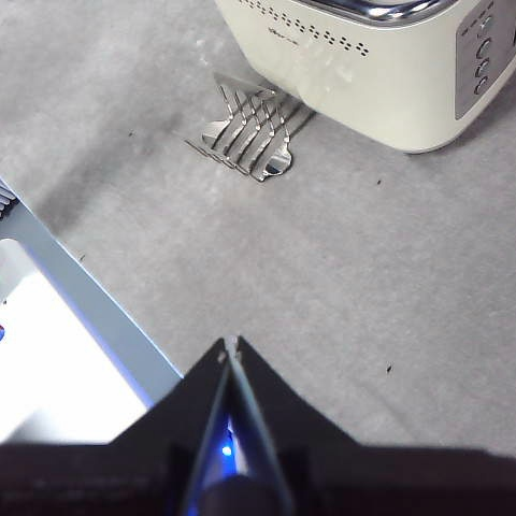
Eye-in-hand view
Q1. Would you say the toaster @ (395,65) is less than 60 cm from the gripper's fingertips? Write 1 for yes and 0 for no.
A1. 1

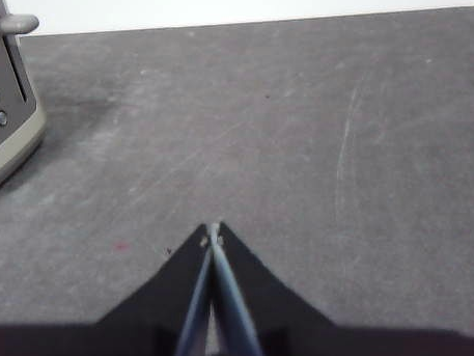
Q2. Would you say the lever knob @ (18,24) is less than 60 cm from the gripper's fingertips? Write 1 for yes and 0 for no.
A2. 1

